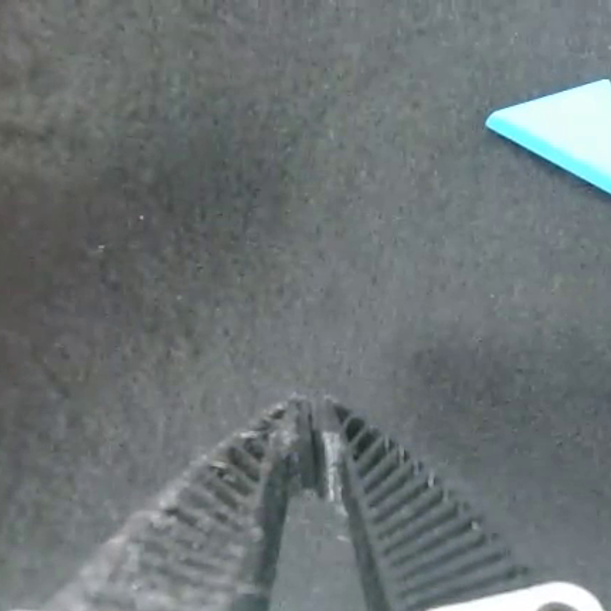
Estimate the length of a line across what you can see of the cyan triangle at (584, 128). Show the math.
True size ~ 2.6 cm
Opposite edges: (563, 168), (610, 81)
Apparent size = sqrt((610 - 563)**2 + (168 - 81)**2) = 99 px
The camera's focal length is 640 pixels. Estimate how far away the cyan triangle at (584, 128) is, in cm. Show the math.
Distance = focal length * true size / apparent size = 640 * 2.6 / 99 = 16.8 cm
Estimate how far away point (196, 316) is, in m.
0.170
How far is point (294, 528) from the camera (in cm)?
16.9
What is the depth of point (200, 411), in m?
0.169
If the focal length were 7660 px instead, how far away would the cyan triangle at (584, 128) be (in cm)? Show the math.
Distance = focal length * true size / apparent size = 7660 * 2.6 / 99 = 201.2 cm
